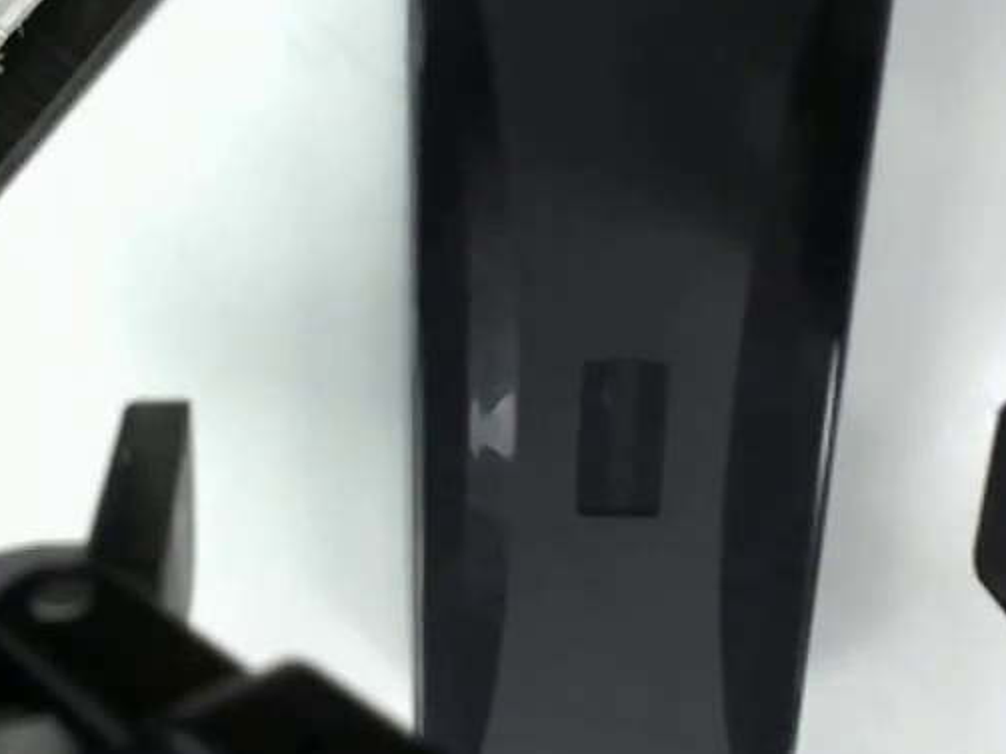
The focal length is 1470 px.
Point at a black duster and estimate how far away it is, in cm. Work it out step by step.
Pixel: (637, 227)
Edges: (414, 318), (848, 318)
Apparent span = 848 - 414 = 434 px
True span: about 4.8 cm
Distance = focal length * true span / apparent span = 1470 * 4.8 / 434 = 16.3 cm
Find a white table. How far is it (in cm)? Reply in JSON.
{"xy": [235, 227], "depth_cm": 18.7}
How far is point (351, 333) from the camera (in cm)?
19.2
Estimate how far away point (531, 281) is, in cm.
16.2
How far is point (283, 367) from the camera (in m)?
0.20
